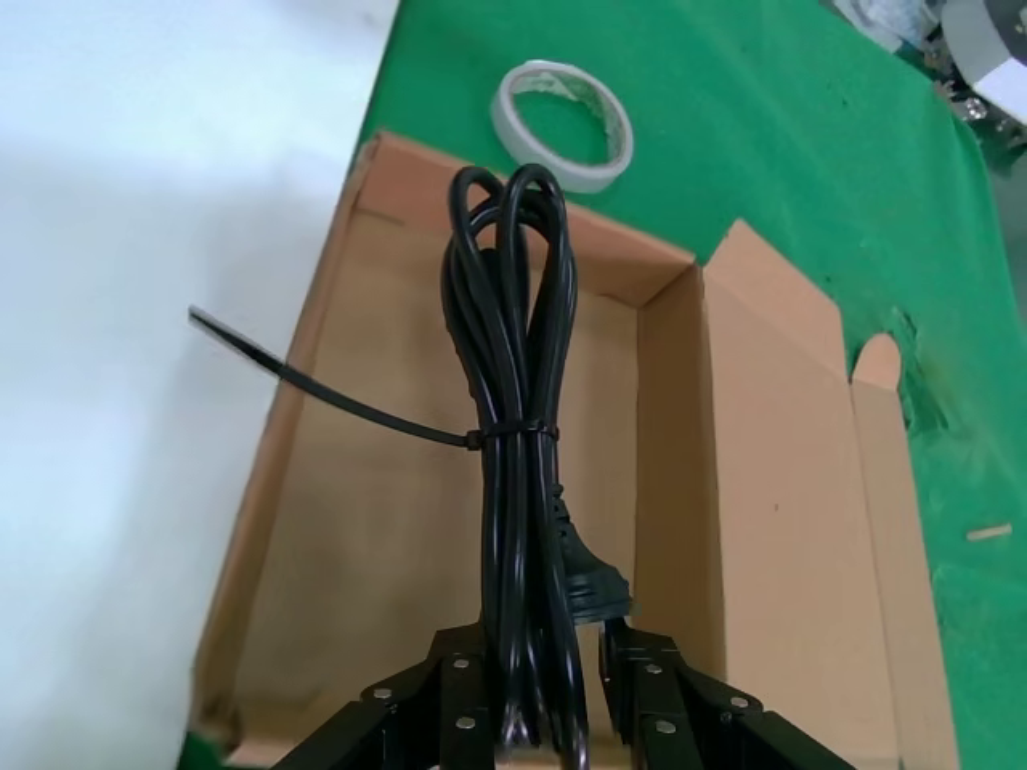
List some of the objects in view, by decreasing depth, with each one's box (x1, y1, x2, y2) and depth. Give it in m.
1. white tape roll: [491, 59, 634, 192], 0.402 m
2. brown cardboard box: [194, 136, 899, 767], 0.295 m

